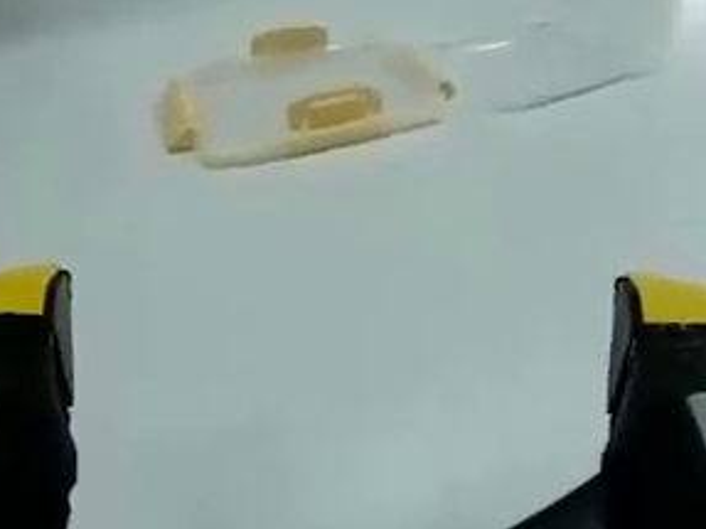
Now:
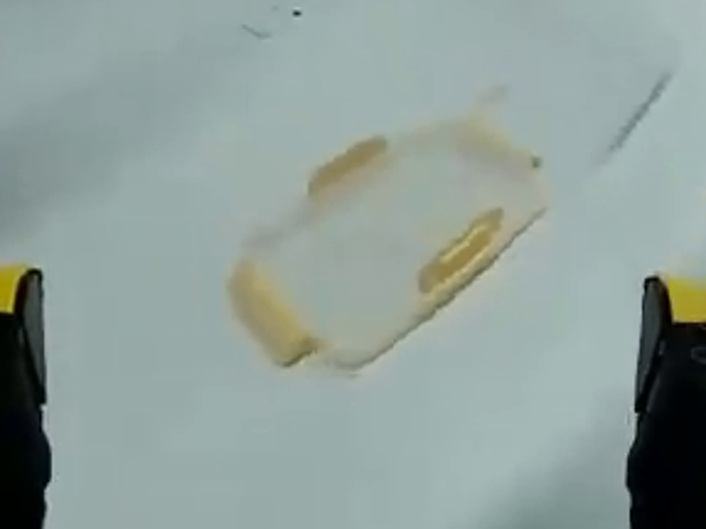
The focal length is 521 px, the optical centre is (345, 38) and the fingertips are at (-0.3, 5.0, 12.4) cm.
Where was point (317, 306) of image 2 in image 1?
[214, 124]
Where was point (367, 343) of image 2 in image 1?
[234, 154]
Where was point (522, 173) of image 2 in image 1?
[426, 90]
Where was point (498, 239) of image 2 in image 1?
[378, 121]
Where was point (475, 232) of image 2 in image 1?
[349, 98]
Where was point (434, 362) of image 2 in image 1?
[290, 189]
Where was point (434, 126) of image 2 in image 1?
[376, 43]
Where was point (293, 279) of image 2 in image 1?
[206, 102]
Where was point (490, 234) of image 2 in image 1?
[366, 109]
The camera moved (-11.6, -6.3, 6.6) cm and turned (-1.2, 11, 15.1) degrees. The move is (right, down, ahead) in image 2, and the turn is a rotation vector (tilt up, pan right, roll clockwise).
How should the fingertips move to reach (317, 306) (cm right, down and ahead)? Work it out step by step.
Same point in image 1: (214, 124)
Lens distortion: noticeable, but triangulation still works here
With the camera's turn undone = (214, 124) rotated by (1.2, -11, -15.1) degrees = (131, 165)
Shift in x = 131 - 317 = -186 px
Pixels from centre = 131 - 345 = -214 px
Depth = (focal length × move right - pixels from centre × move ahead) / shift = (521 × (-11.6) - (-214) × 6.6) / (-186) = (-6043.6 - (-1412.4)) / (-186) = -4631.2 / (-186) = 24.9 cm
Right of the camera ≈ -1.5 cm
Down from the camera ≈ 14.1 cm
From the fingertips = (right, down, depth) - fingertips = (-1.5, 14.1, 24.9) - (-0.3, 5.0, 12.4) = (-1.2, 9.1, 12.5) cm
If I closed now, would that point be between the fingertips? no
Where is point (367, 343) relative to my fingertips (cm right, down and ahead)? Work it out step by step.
Same point in image 1: (234, 154)
Lens distortion: noticeable, but triangulation still works here
With the camera's turn undone = (234, 154) rotated by (1.2, -11, -15.1) degrees = (161, 188)
Shift in x = 161 - 367 = -206 px
Pixels from centre = 161 - 345 = -184 px
Depth = (focal length × move right - pixels from centre × move ahead) / shift = (521 × (-11.6) - (-184) × 6.6) / (-206) = (-6043.6 - (-1214.4)) / (-206) = -4829.2 / (-206) = 23.4 cm
Right of the camera ≈ 1.1 cm
Down from the camera ≈ 15.6 cm
From the fingertips = (right, down, depth) - fingertips = (1.1, 15.6, 23.4) - (-0.3, 5.0, 12.4) = (1.4, 10.6, 11.0) cm
If I closed now, would that point be between the fingertips? no
